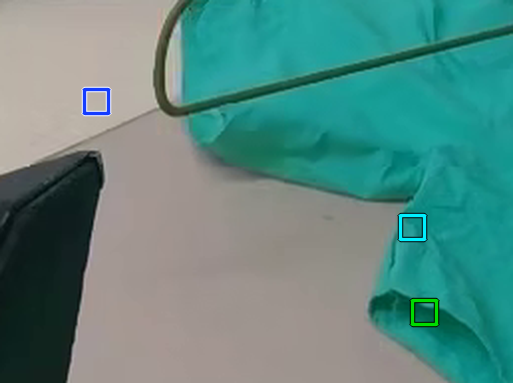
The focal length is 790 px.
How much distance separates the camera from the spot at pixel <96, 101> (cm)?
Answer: 55.1 cm
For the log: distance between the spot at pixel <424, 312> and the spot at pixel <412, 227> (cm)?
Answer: 4.0 cm
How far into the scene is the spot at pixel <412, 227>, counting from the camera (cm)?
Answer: 36.0 cm
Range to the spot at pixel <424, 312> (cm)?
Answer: 34.5 cm
